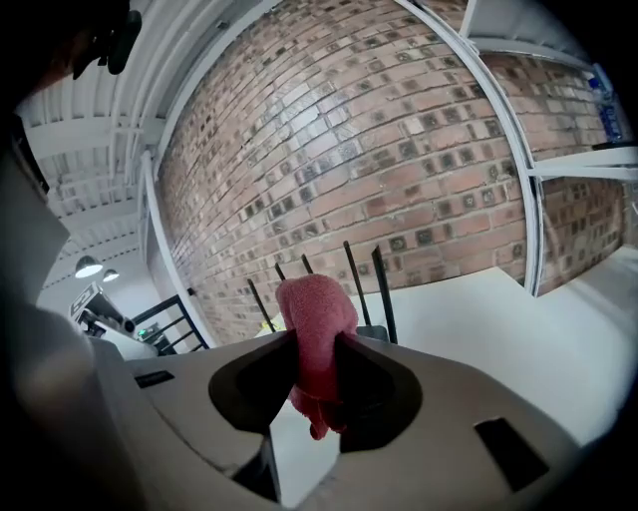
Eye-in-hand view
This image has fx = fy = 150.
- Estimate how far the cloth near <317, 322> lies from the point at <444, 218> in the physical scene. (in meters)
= 0.463
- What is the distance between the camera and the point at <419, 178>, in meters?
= 0.347
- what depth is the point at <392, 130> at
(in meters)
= 0.330
